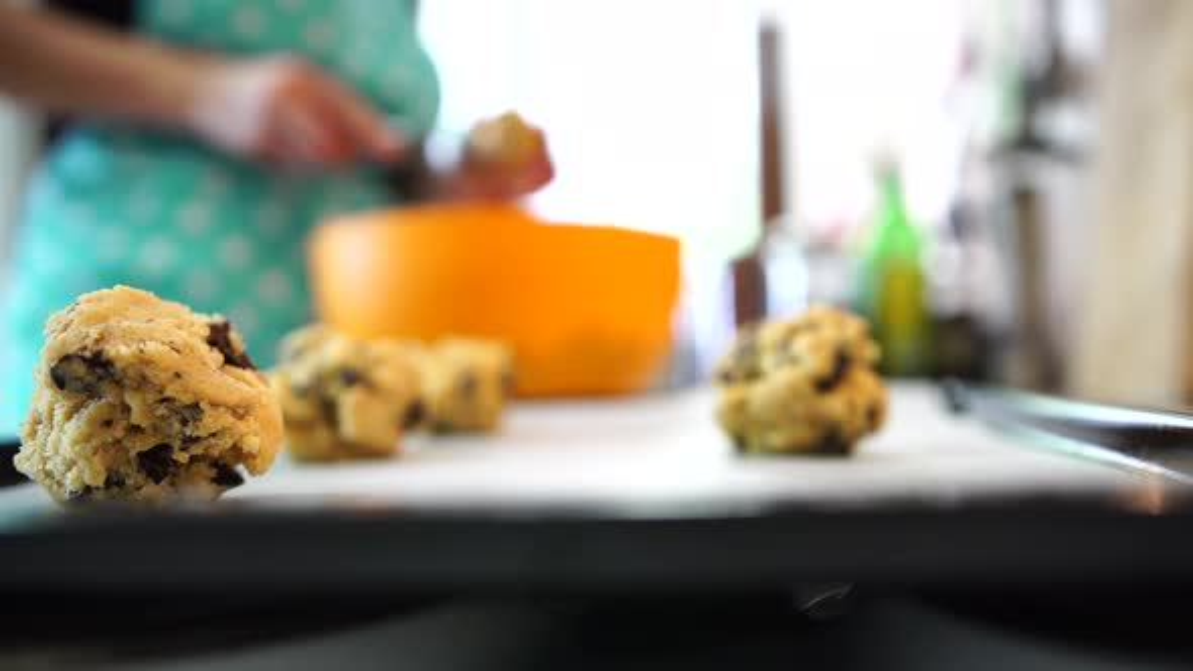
Input: Ignore everything else; how wide is the green bottle? Round it. Spell it out.
Output: Seven centimetres.
Input: how far away is the green bottle from the camera in this shot
Round it. Spell it out.
Output: One hundred thirty-four centimetres.
Input: Measure longest side of the orange mixing bowl. Round it. Spell it out.
Output: Twenty-seven centimetres.
